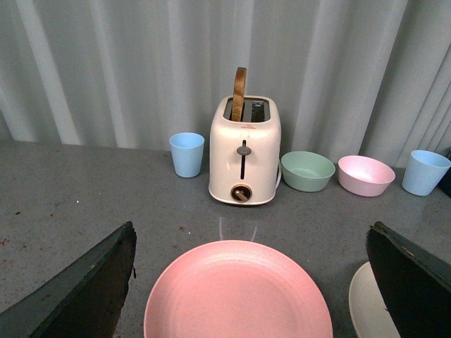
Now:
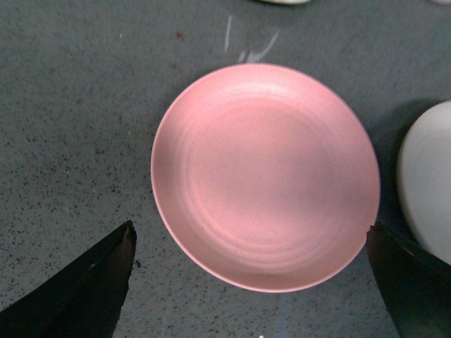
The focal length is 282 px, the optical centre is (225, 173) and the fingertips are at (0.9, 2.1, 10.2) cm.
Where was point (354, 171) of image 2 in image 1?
[312, 316]
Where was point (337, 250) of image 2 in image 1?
out of view
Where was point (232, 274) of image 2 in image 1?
out of view
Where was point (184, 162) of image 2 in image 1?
[173, 311]
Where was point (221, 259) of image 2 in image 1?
out of view
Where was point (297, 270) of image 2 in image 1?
out of view
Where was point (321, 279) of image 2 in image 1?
out of view
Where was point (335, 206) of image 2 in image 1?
out of view
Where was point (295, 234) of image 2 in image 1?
out of view
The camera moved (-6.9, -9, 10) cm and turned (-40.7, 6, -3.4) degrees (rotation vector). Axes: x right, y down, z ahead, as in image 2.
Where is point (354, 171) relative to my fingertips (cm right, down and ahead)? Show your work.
Match in image 1: (312, 316)
Lens distortion: small
Without the rotation = (312, 316) rotated by (40.7, -6, 3.4) degrees = (272, 106)
Parallax in x = 272 − 354 = -82 px
Pixels from centre = 272 − 225 = 47 px
Depth = (focal length × move right − pixels from centre × move ahead) ÷ parallax = (282 × (-6.9) − 47 × 10) ÷ (-82) = (-1945.8 − 470) ÷ (-82) = -2415.8 ÷ (-82) = 29.5 cm
Right of the camera = (x − centre x) × depth ÷ focal length = (354 − 225) × 29.5 ÷ 282 = 13.5 cm
Down from the camera = (y − centre y) × depth ÷ focal length = (171 − 173) × 29.5 ÷ 282 = -0.2 cm
Offset = (right, down, depth) − fingertips = (13.5, -0.2, 29.5) − (0.9, 2.1, 10.2) = (12.6, -2.3, 19.3) cm
Between the fingers? no
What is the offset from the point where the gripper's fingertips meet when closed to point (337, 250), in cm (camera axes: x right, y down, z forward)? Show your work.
Match in image 1: out of view, so can't triangulate
Depth by eye ≈ 25.6 cm
Right of the camera ≈ 10.3 cm
Down from the camera ≈ 7.1 cm
Offset = (right, down, depth) − fingertips = (10.3, 7.1, 25.6) − (0.9, 2.1, 10.2) = (9.4, 5.0, 15.4) cm
Between the fingers? no
